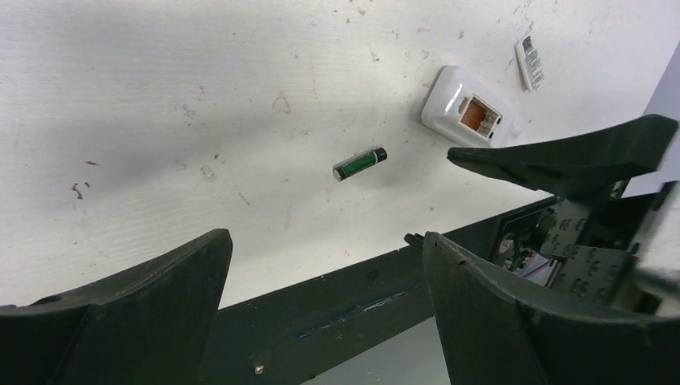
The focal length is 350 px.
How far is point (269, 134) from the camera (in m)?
0.21
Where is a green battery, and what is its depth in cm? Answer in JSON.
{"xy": [371, 156], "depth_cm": 25.7}
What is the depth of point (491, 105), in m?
0.29
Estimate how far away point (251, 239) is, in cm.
23.9
